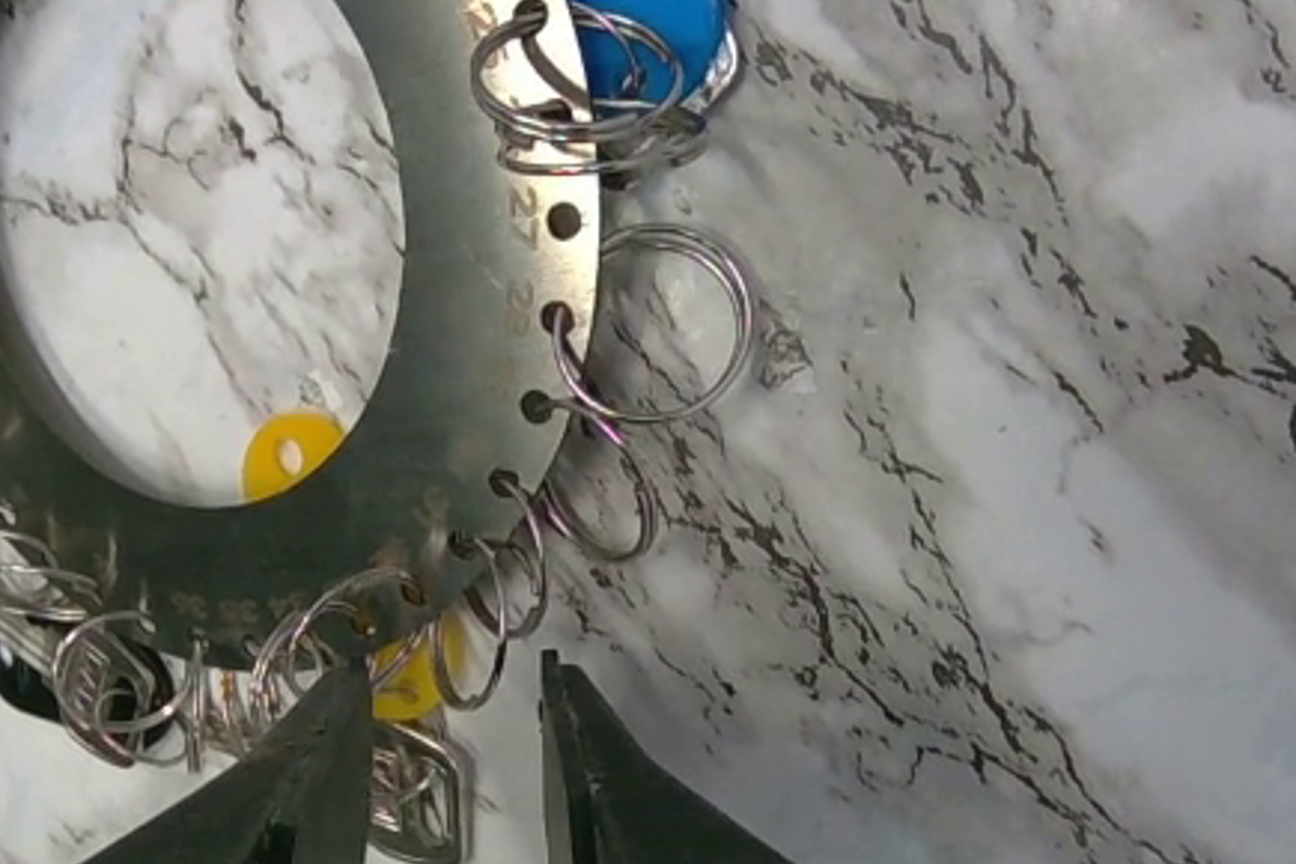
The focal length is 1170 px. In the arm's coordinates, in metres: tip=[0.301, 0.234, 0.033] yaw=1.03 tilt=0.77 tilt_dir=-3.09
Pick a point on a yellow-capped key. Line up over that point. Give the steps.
Yellow-capped key: at (293, 445)
Spot straight below the gripper: (523, 642)
Offset right in the picture ≈ -0.039 m
Offset up in the picture ≈ 0.024 m
Picture right, in the arm's axes = (cos(yaw), sin(yaw)) = (cos(1.03), sin(1.03)) = (0.515, 0.857)
Picture up, in the arm's axes = (-sin(yaw), cos(yaw)) = (-0.857, 0.515)
Move = offset right × picture right + offset up × picture up = -0.039 × (0.515, 0.857) + 0.024 × (-0.857, 0.515) = (-0.041, -0.021) m
Target = tip + move = (0.301, 0.234) + (-0.041, -0.021) = (0.260, 0.213) m
Distance to move = √((-0.041)² + (-0.021)²) = 0.046 m
Lined up to begin with (within 0.02 m)? 0.046 ≥ 0.02, so no
